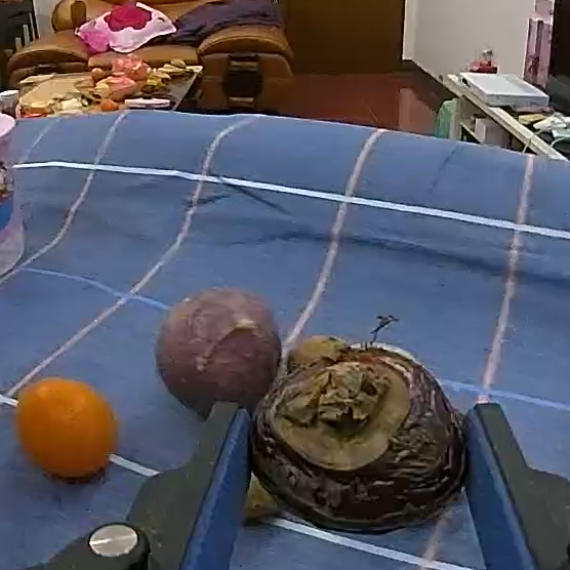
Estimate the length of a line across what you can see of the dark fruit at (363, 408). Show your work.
Real size ~ 3.5 cm
Endpoints: (350, 530), (371, 341)
Size in the image = sqrt((371 - 350)**2 + (530 - 341)**2) = 190 px
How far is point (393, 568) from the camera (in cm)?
17.8
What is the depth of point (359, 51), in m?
4.248
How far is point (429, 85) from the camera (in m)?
3.971
